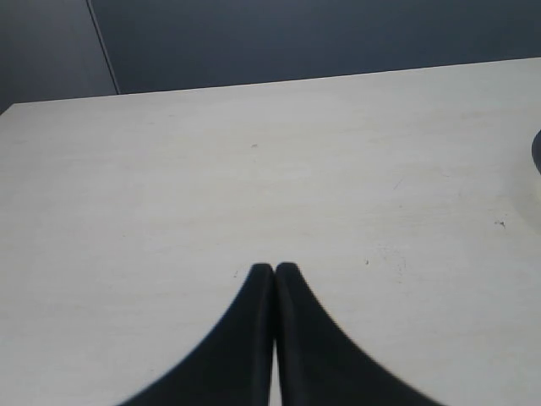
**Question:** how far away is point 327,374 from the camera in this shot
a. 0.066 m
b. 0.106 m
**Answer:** a

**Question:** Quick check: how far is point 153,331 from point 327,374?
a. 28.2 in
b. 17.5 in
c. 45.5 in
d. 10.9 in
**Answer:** d

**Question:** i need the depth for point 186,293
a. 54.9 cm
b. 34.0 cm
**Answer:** b

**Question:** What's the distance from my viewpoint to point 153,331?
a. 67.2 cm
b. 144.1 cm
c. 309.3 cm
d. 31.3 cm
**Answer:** d

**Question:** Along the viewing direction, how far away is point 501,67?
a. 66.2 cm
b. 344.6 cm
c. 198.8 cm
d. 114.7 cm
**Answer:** a

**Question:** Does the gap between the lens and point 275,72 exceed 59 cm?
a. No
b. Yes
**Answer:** b

